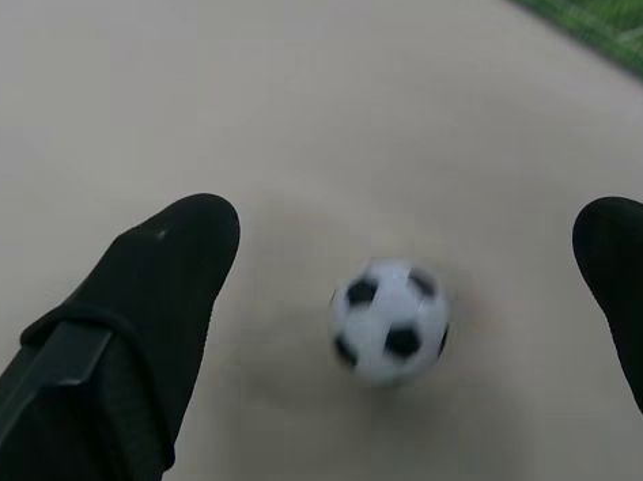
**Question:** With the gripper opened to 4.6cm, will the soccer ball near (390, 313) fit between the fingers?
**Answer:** Yes.

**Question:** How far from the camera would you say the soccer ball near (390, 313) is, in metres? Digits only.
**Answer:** 0.094

